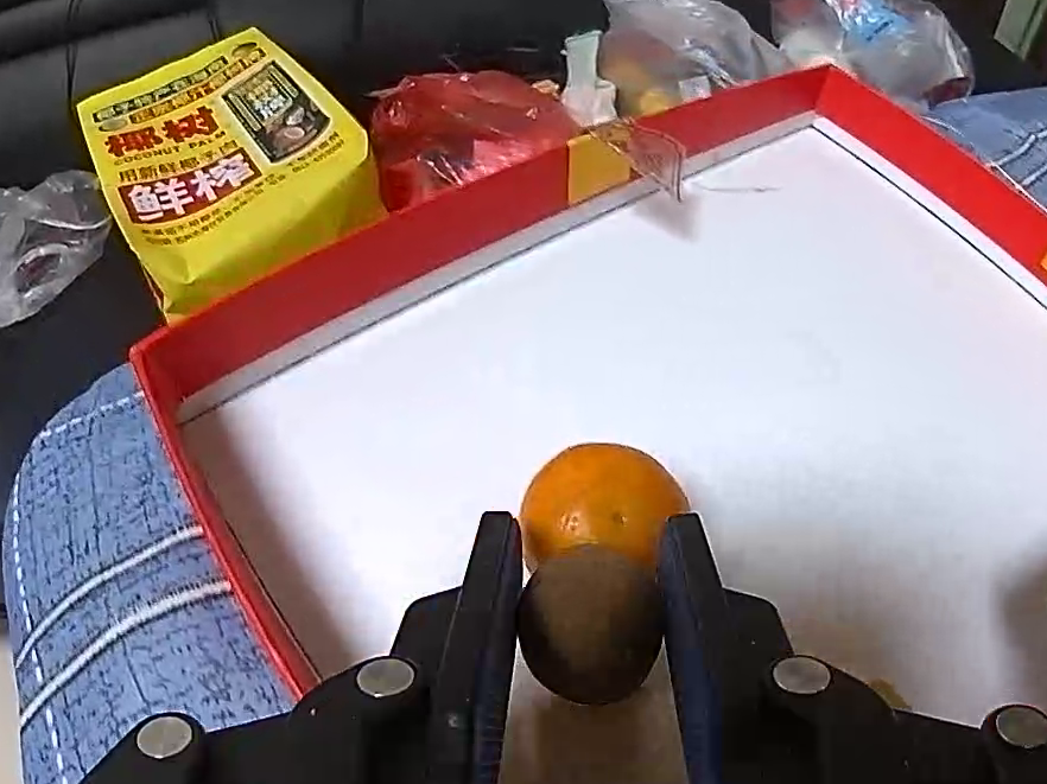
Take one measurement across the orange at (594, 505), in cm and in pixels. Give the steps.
Actual span ≈ 3.1 cm
Edge pixels: (521, 504), (689, 508)
Span in the image = √((689 − 521)² + (508 − 504)²) = 168 px
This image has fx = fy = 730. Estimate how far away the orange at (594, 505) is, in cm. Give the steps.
Distance = focal length × actual span ÷ span in the image = 730 × 3.1 ÷ 168 = 13.5 cm
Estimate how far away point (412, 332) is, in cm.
18.4
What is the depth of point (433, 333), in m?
0.185
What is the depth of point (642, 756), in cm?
12.7
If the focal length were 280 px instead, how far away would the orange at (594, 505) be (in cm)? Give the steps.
Distance = focal length × actual span ÷ span in the image = 280 × 3.1 ÷ 168 = 5.2 cm
